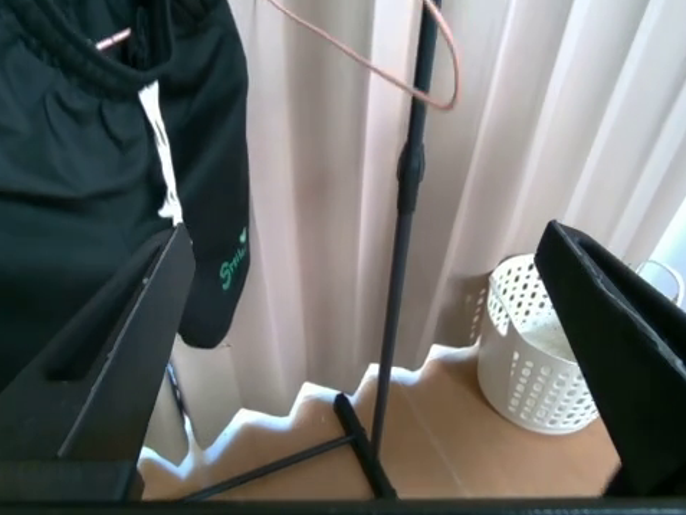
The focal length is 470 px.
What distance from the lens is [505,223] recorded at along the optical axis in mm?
1102

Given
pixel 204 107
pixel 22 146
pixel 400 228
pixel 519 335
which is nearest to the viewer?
pixel 22 146

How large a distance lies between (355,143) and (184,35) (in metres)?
0.351

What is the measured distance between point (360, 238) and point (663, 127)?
0.771m

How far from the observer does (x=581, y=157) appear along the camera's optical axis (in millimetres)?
1068

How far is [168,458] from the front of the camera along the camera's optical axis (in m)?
1.100

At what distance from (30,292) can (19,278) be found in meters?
0.019

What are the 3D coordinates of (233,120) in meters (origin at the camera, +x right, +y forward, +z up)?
(-0.140, 0.600, 0.176)

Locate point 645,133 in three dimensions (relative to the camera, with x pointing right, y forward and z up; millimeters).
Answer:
(693, 1087, 286)

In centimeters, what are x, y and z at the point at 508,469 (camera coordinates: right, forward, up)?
(40.9, 116.6, -52.6)

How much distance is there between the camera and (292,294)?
1.010m

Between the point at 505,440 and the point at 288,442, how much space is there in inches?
22.19

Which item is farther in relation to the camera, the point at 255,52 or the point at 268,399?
the point at 268,399

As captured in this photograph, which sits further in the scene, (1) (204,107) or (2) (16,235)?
(1) (204,107)

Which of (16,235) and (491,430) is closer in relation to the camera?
(16,235)

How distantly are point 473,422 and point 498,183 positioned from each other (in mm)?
648

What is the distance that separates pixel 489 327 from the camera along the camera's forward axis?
1173 millimetres

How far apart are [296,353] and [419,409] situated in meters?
0.401

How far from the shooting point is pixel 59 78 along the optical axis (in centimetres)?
34.2

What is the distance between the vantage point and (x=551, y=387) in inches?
42.40

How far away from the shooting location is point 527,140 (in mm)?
961

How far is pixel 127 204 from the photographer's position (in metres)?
0.431

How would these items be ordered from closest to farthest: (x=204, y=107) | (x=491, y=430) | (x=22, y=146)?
(x=22, y=146)
(x=204, y=107)
(x=491, y=430)
